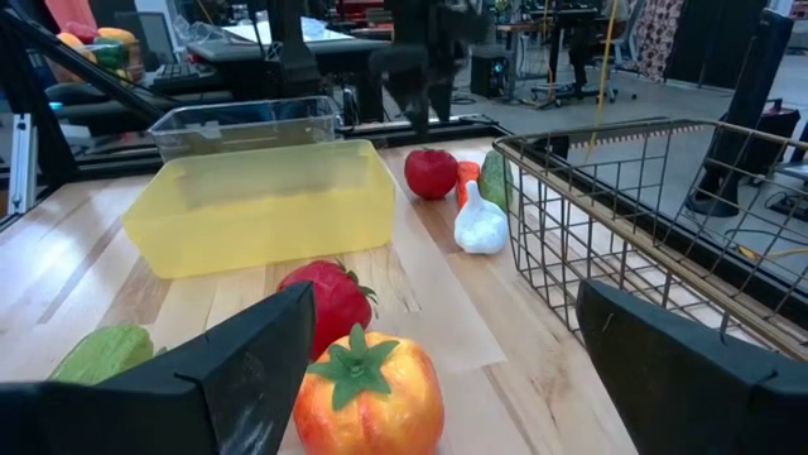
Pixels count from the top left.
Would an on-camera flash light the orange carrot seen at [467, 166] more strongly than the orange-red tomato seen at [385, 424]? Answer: no
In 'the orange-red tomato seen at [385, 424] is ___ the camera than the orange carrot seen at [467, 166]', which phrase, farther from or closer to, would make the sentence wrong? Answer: farther from
